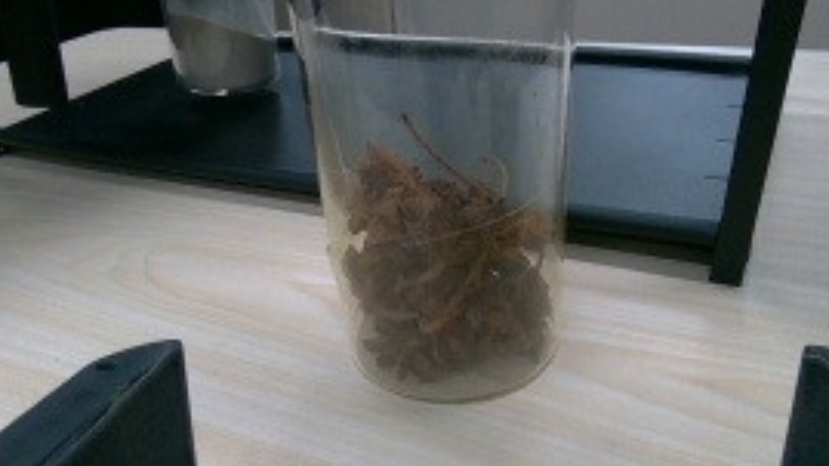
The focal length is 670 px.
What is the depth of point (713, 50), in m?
0.415
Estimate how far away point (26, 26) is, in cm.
30.9
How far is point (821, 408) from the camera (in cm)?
8.6
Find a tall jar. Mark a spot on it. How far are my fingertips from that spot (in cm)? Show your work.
Where the fingertips would meet: pixel (474, 363), depth ≈ 11.2 cm
Tall jar: pixel (432, 35), depth ≈ 13.6 cm
Forward = object depth - fingertip depth = 13.6 - 11.2 = 2.4 cm
Right of the fingertips ≈ -0.6 cm
Down from the fingertips ≈ -6.5 cm
Straight-line distance = √(forward² + right² + down²) = √(2.4² + (-0.6)² + (-6.5)²) = 7.0 cm
